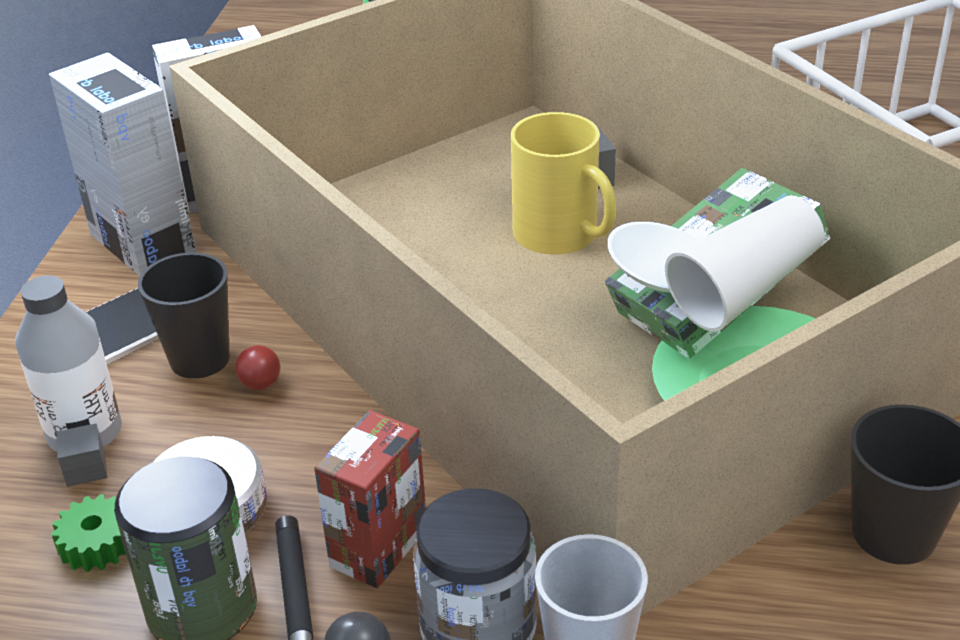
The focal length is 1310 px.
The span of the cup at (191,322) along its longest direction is 4.0 in.
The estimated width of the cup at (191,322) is 2.4 in.
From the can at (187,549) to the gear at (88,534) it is 5.9 in.
